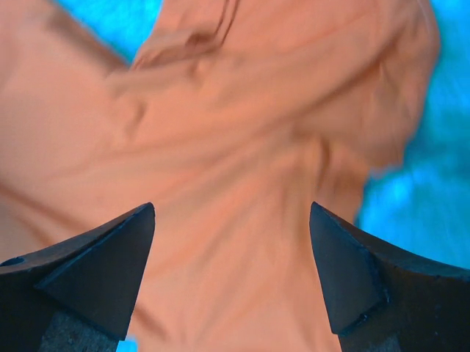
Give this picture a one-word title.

Fabric

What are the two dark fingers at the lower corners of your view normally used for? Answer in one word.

Grasping

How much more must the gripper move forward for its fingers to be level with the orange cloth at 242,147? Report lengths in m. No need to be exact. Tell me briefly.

0.08 m ahead.

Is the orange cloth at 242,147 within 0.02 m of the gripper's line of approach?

no

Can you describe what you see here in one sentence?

A wrinkled peach-orange cloth lies spread over a bright blue surface, with two dark gripper fingers reaching in from the bottom corners.

